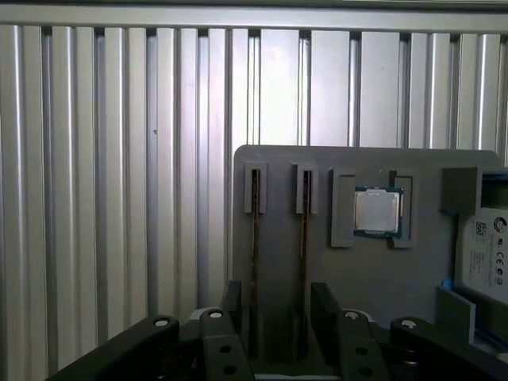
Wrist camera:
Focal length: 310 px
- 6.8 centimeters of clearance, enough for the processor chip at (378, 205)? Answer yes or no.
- Yes.
